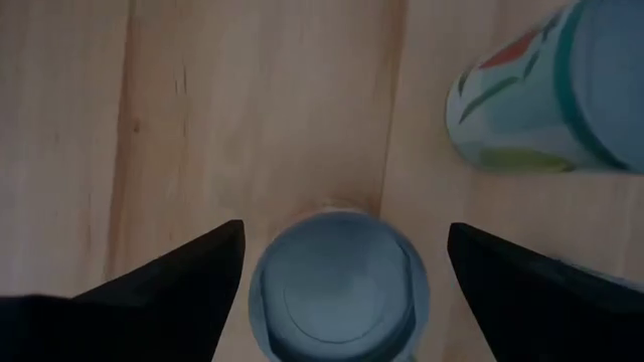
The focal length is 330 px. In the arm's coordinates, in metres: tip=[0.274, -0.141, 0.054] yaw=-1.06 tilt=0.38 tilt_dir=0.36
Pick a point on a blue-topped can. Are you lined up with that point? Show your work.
Blue-topped can: at (339, 287)
Spot straight below the gripper: (354, 241)
Gap right in the image ≈ -0.004 m
Gap up in the image ≈ -0.016 m
Image right, in the arm's axes = (cos(yaw), sin(yaw)) = (cos(-1.06), sin(-1.06)) = (0.489, -0.872)
Image up, in the arm's axes = (-sin(yaw), cos(yaw)) = (0.872, 0.489)
Move = gap right × image right + gap up × image up = -0.004 × (0.489, -0.872) + (-0.016) × (0.872, 0.489) = (-0.016, -0.004) m
Goal = tip + move = (0.274, -0.141) + (-0.016, -0.004) = (0.258, -0.145) m
Distance to move = √((-0.016)² + (-0.004)²) = 0.016 m
Lined up (within 0.02 m)? 0.016 < 0.02, so yes
